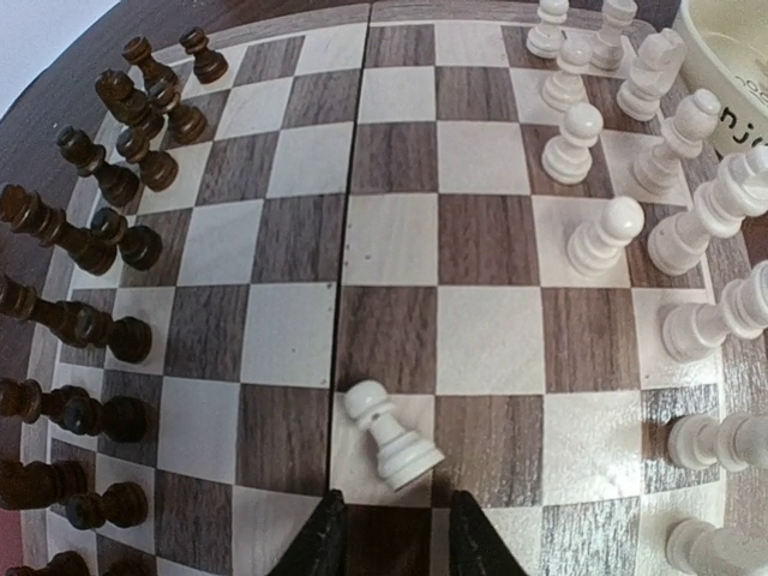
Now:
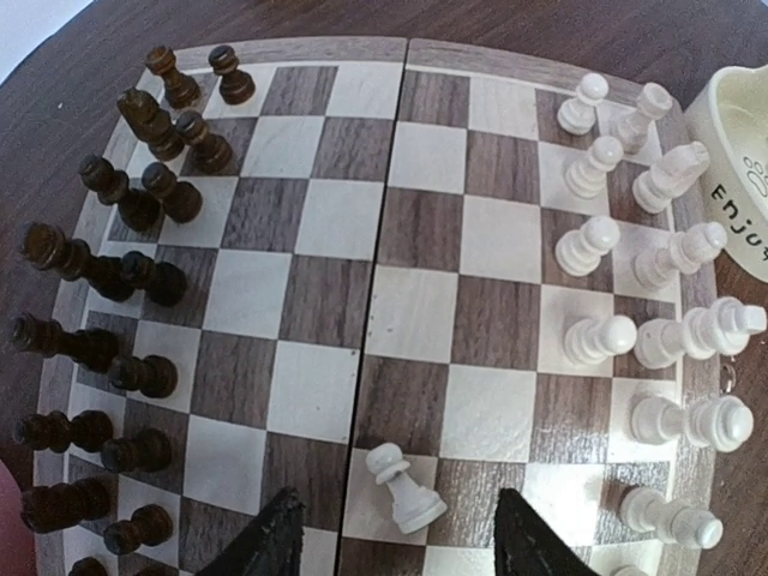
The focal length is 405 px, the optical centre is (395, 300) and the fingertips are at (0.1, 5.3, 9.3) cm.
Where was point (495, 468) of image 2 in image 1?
[505, 403]
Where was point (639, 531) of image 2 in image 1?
[696, 468]
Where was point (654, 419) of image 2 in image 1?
[688, 322]
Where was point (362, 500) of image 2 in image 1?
[349, 453]
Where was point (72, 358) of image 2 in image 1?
[50, 328]
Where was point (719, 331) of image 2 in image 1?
[735, 186]
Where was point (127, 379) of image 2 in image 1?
[93, 330]
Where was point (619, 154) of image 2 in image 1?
[589, 55]
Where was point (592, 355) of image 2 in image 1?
[601, 256]
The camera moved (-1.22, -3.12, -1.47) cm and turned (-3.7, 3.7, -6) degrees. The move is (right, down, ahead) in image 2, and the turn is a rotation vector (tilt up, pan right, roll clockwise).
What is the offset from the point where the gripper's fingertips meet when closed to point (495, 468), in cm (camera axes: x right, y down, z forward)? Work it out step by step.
Same point in image 1: (505, 403)
Lens distortion: too large to triangulate
Depth ≈ 12.1 cm
Right of the camera ≈ 3.2 cm
Down from the camera ≈ 5.5 cm
From the fingertips = (right, down, depth) − fingertips = (3.2, 5.5, 12.1) − (0.1, 5.3, 9.3) = (3.1, 0.2, 2.8) cm
Would the fingertips close on that exact spot? no
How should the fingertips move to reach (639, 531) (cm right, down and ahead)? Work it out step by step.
Same point in image 1: (696, 468)
Lens distortion: too large to triangulate
Depth ≈ 10.7 cm
Right of the camera ≈ 8.4 cm
Down from the camera ≈ 8.0 cm
From the fingertips = (right, down, depth) − fingertips = (8.4, 8.0, 10.7) − (0.1, 5.3, 9.3) = (8.3, 2.7, 1.4) cm
Would the fingertips close on that exact spot? no
